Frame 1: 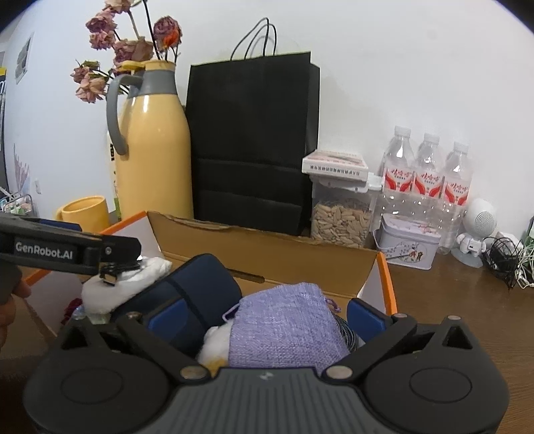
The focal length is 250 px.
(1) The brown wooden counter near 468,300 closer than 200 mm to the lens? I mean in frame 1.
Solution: no
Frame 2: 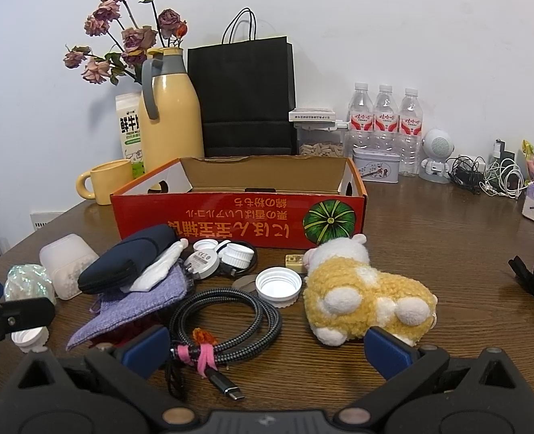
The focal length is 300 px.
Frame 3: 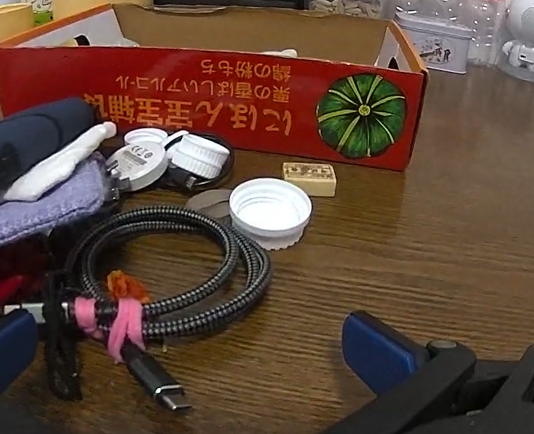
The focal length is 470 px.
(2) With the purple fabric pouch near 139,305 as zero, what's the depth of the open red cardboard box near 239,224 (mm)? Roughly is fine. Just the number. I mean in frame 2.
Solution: 164
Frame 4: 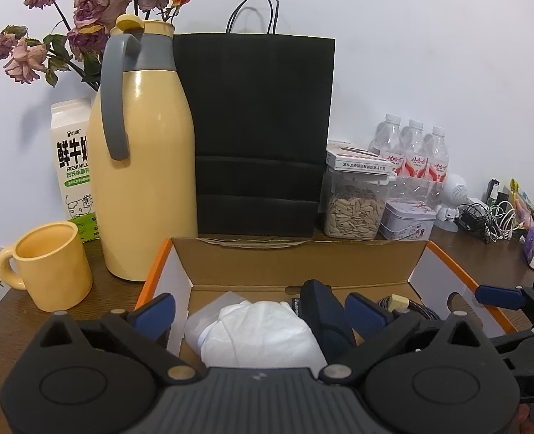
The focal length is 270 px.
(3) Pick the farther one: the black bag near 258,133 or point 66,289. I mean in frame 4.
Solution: black bag near 258,133
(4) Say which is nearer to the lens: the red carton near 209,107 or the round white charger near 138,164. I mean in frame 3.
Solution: round white charger
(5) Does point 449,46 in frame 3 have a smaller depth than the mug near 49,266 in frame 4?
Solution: no
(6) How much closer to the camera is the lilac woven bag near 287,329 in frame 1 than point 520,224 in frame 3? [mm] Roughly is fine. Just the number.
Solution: 97
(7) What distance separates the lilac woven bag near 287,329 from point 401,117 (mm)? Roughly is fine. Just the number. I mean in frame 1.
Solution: 449
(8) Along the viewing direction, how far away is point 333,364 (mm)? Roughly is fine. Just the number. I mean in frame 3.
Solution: 175
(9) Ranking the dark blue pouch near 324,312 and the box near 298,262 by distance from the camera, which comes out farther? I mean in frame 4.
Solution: box
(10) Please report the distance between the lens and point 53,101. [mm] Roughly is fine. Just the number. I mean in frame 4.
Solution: 410
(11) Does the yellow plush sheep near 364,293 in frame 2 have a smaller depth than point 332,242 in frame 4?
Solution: yes
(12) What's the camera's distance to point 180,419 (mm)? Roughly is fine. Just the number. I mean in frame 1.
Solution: 37
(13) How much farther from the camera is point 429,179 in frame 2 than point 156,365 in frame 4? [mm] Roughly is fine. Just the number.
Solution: 614
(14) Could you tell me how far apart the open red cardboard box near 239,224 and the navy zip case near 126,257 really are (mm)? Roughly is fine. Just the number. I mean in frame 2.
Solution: 139
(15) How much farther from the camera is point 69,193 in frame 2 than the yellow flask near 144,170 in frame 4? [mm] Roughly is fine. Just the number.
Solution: 753
